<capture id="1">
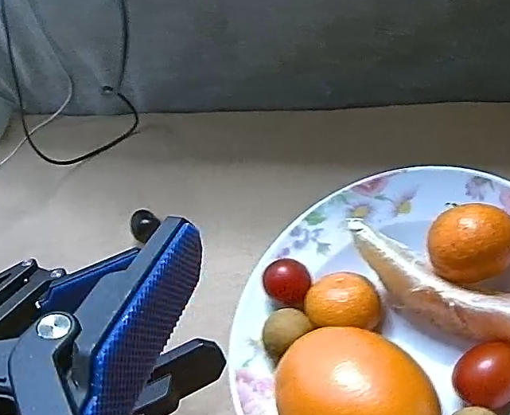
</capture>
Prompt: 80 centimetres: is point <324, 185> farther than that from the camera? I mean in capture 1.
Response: no

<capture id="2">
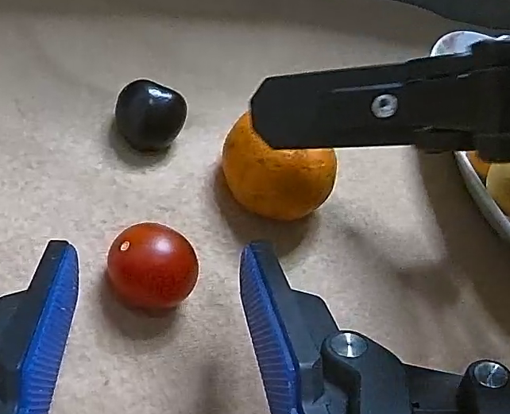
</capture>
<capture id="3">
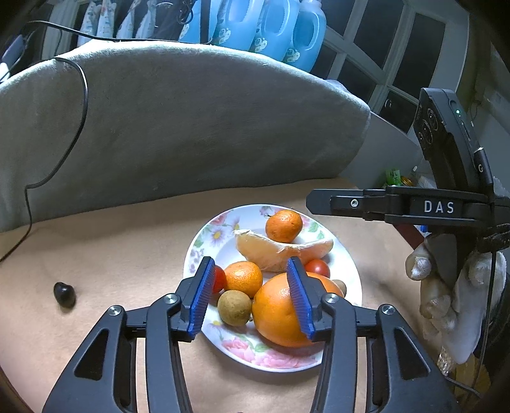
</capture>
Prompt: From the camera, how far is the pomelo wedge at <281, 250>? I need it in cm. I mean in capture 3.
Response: approximately 18.4 centimetres

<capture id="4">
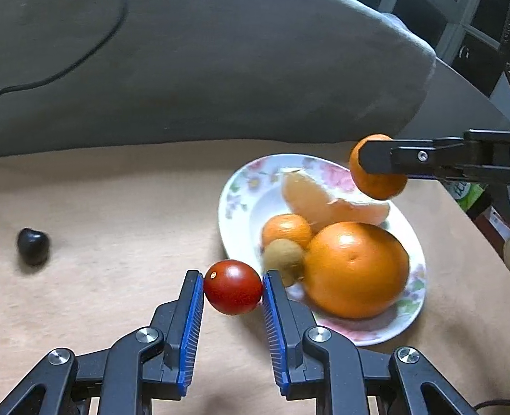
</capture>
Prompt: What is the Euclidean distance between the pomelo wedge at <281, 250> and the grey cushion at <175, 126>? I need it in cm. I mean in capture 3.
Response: approximately 16.6 centimetres

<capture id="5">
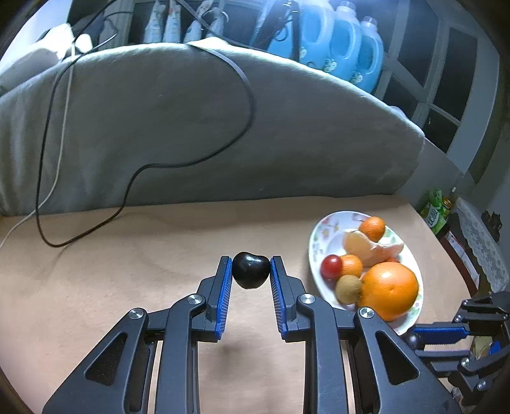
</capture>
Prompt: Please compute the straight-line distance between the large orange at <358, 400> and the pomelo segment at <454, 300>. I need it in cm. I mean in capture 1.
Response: approximately 6.1 centimetres

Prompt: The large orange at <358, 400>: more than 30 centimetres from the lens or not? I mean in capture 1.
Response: no

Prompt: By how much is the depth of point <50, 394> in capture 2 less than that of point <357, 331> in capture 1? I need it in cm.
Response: 11.6 centimetres

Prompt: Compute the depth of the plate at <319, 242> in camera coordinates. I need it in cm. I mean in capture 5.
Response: approximately 21.3 centimetres

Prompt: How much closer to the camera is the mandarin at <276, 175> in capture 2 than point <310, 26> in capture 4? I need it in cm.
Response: 9.0 centimetres

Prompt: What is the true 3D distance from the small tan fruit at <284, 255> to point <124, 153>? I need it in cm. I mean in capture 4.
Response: approximately 17.4 centimetres

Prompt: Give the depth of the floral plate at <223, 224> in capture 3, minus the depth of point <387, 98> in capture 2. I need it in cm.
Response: 9.7 centimetres

